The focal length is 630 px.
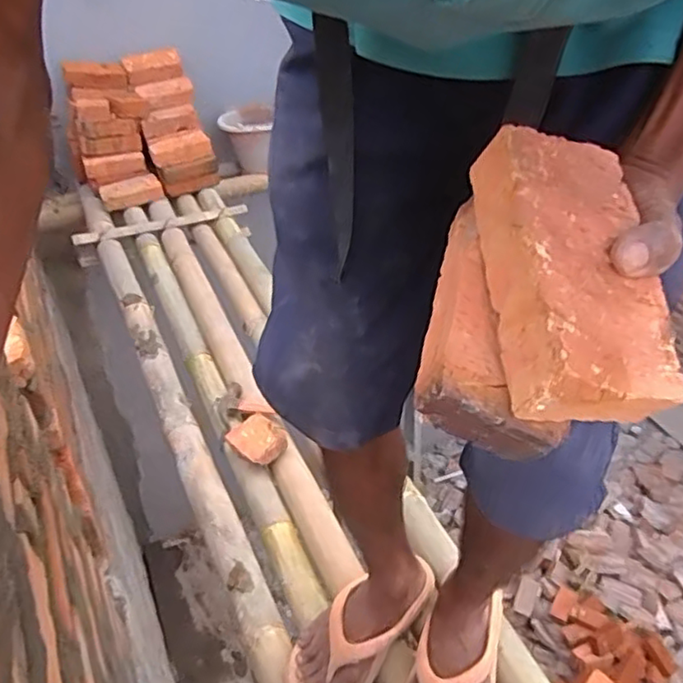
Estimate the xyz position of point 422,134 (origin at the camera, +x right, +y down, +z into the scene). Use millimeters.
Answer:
(67, -171, 517)

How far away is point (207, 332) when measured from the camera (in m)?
1.332

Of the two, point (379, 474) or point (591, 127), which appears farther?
point (379, 474)

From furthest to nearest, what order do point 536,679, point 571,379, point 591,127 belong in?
point 536,679, point 591,127, point 571,379

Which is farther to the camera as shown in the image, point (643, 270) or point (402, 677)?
point (402, 677)

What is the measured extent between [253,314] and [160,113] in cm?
67.9

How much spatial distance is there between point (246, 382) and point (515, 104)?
0.886m

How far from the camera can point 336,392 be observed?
566mm

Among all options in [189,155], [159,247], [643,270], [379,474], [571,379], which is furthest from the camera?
[189,155]

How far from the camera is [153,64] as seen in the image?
5.546 ft

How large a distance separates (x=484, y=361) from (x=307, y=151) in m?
0.248

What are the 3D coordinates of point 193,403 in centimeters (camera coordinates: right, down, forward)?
(-28.2, 11.9, 119.4)

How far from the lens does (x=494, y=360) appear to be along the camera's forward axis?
33.9cm

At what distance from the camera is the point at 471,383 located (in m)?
0.331

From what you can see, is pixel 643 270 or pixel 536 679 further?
pixel 536 679

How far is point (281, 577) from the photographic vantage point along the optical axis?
959 mm

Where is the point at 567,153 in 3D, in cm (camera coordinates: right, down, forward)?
(12.9, -10.8, 35.8)

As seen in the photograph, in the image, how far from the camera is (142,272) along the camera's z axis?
4.825ft

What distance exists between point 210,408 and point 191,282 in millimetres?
375

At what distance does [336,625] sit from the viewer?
0.834 meters

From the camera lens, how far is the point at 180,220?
162.8 cm

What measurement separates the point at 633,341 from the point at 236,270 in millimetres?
1245

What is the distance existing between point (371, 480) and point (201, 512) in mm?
457
